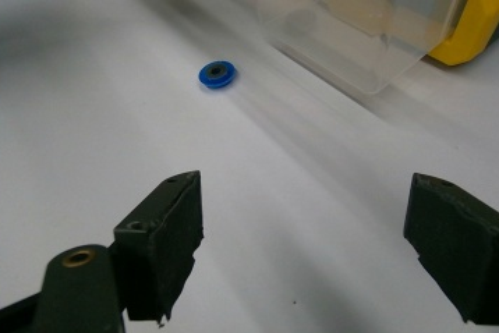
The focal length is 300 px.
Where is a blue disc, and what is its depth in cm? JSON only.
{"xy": [218, 73], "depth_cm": 24.8}
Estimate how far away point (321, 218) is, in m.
0.17
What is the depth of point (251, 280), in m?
0.16
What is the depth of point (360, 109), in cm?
21.0
